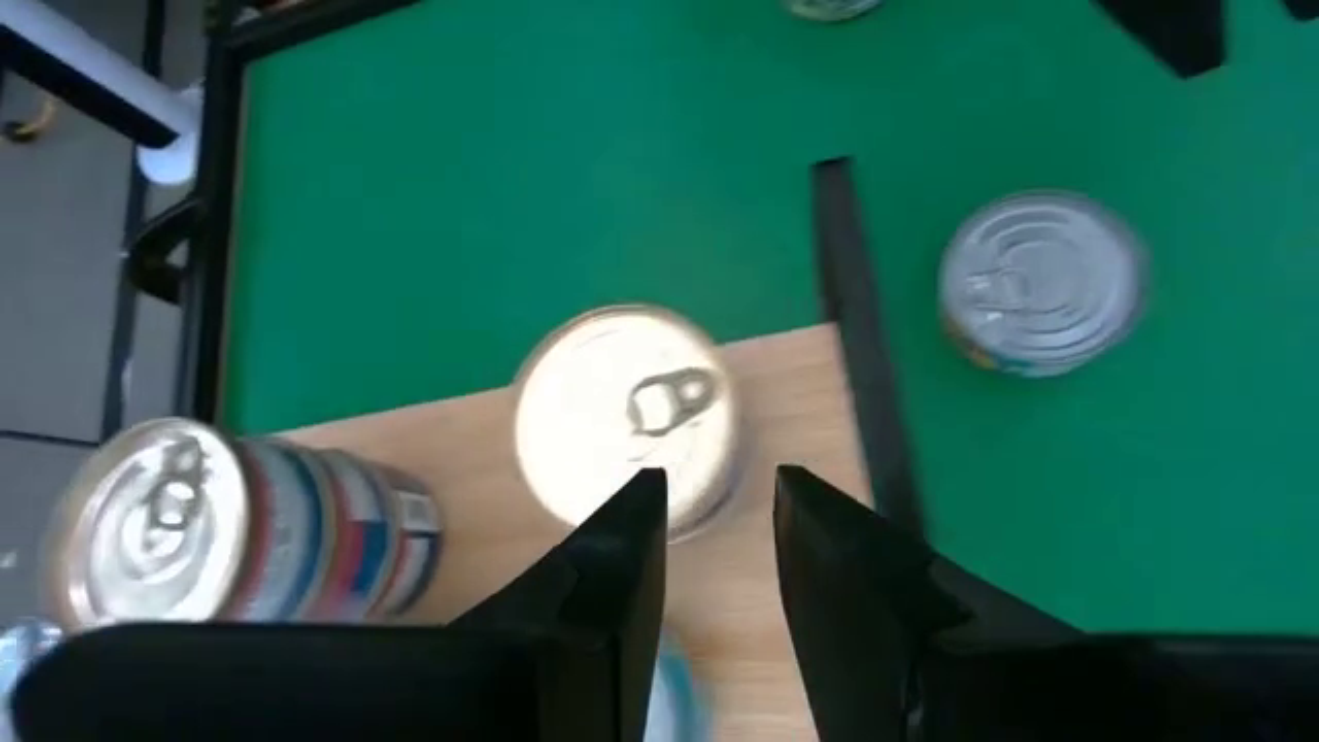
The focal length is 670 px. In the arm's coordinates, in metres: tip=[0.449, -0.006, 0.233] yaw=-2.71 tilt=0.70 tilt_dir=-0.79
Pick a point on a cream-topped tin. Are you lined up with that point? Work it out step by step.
Cream-topped tin: at (625, 413)
Spot straight below the gripper: (826, 555)
Error right in the image ≈ -0.058 m
Error up in the image ≈ 0.046 m
Image right, in the arm's axes = (cos(yaw), sin(yaw)) = (cos(-2.71), sin(-2.71)) = (-0.908, -0.418)
Image up, in the arm's axes = (-sin(yaw), cos(yaw)) = (0.418, -0.908)
Move = error right × image right + error up × image up = -0.058 × (-0.908, -0.418) + 0.046 × (0.418, -0.908) = (0.072, -0.018) m
Target = tip + move = (0.449, -0.006) + (0.072, -0.018) = (0.521, -0.024) m
Distance to move = √(0.072² + (-0.018)²) = 0.074 m
Lined up (within 0.02 m)? 0.074 ≥ 0.02, so no
